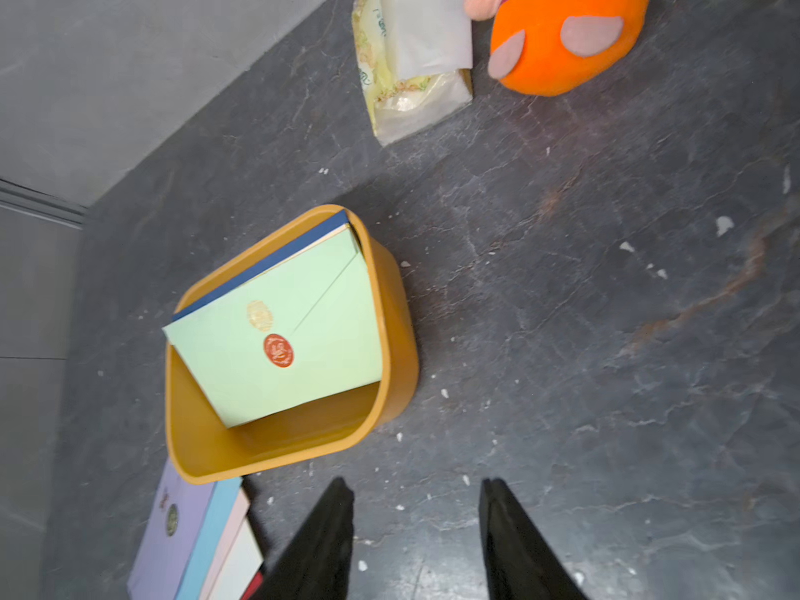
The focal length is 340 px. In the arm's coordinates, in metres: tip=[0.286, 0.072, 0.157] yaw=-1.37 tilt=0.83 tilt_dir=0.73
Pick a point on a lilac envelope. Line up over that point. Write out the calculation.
Lilac envelope: at (180, 505)
Where the gripper would land: (532, 431)
Offset right in the picture: about -0.402 m
Offset up in the picture: about -0.101 m
Picture right, in the arm's axes = (cos(yaw), sin(yaw)) = (cos(-1.37), sin(-1.37)) = (0.199, -0.980)
Picture up, in the arm's axes = (-sin(yaw), cos(yaw)) = (0.980, 0.199)
Move = offset right * picture right + offset up * picture up = -0.402 * (0.199, -0.980) + (-0.101) * (0.980, 0.199) = (-0.179, 0.374) m
Target = tip + move = (0.286, 0.072) + (-0.179, 0.374) = (0.107, 0.446) m
Length of the move = sqrt((-0.179)^2 + 0.374^2) = 0.415 m
Already lined up (within 0.02 m)? 0.415 >= 0.02, so no
